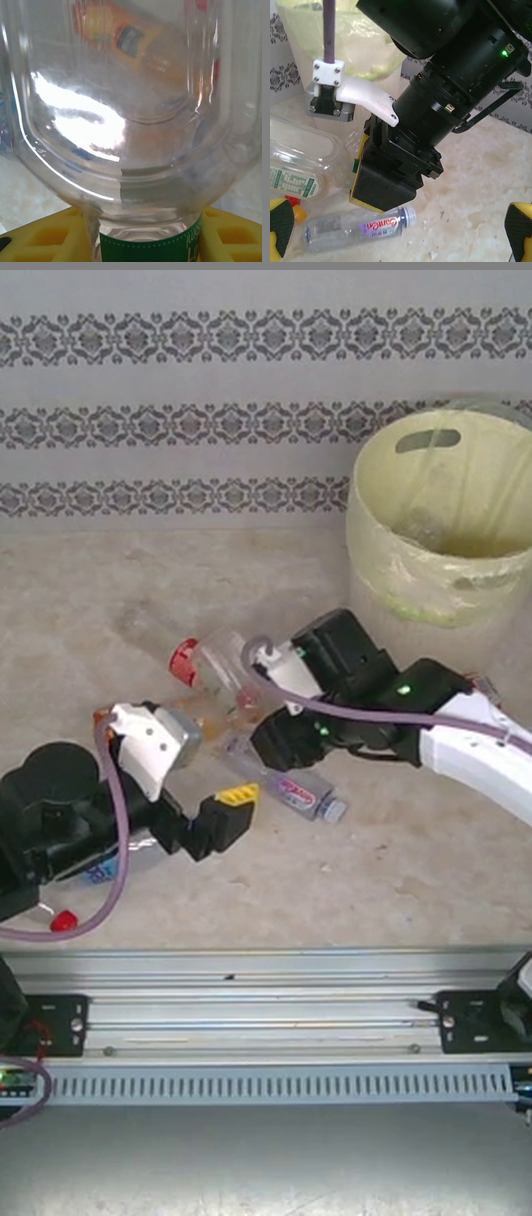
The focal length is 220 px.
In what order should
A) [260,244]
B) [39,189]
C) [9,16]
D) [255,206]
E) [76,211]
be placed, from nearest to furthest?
[260,244]
[76,211]
[255,206]
[39,189]
[9,16]

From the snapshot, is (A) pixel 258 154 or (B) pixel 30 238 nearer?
(B) pixel 30 238

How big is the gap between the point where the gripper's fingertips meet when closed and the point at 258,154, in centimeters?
20.4

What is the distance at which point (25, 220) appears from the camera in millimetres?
292

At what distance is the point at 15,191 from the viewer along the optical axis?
0.993 feet

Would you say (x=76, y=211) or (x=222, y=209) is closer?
(x=76, y=211)

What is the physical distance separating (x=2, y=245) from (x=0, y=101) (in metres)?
0.24

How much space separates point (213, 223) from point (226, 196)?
0.19 metres

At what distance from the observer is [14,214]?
297 millimetres

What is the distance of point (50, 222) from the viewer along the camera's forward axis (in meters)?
0.07

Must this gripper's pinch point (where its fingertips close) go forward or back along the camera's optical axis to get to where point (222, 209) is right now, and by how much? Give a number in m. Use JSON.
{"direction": "forward", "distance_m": 0.146}

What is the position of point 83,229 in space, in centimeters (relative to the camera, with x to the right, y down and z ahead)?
(-1.5, 3.2, 6.9)

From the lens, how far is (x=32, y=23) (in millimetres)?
322

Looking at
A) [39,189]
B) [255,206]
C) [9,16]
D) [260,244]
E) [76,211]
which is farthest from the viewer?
[9,16]

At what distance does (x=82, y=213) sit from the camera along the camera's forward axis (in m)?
0.08

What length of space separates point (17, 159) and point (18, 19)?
211 mm

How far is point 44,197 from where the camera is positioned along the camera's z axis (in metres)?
0.29

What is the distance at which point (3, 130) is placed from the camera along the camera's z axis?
24.7cm

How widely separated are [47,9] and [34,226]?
1.080ft

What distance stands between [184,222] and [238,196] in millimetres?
206

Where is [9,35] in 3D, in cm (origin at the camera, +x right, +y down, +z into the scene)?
(-18.6, -14.6, 33.7)

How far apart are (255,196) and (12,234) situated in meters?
0.25

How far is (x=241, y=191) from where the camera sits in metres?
0.24

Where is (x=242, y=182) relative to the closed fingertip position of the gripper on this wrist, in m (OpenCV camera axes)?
(0.123, 0.023, 0.145)

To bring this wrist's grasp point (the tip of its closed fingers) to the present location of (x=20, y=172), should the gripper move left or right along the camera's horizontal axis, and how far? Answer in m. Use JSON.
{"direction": "left", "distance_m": 0.161}

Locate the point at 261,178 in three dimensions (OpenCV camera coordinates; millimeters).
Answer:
(149, 54, 235)

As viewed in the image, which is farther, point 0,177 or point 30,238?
point 0,177
